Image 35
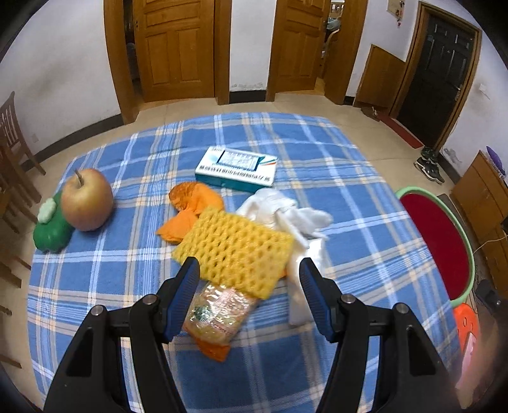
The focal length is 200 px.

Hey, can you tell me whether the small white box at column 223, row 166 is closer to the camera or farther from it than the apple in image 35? Farther
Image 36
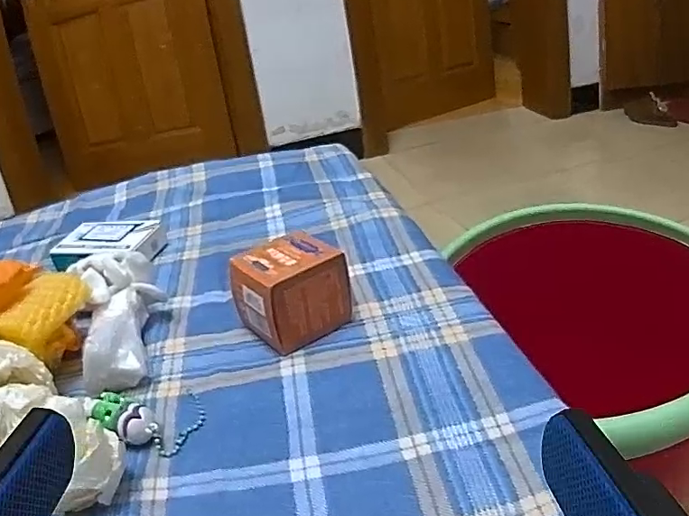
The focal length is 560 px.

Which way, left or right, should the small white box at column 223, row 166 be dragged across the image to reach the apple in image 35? Left
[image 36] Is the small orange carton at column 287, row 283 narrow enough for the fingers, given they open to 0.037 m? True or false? False
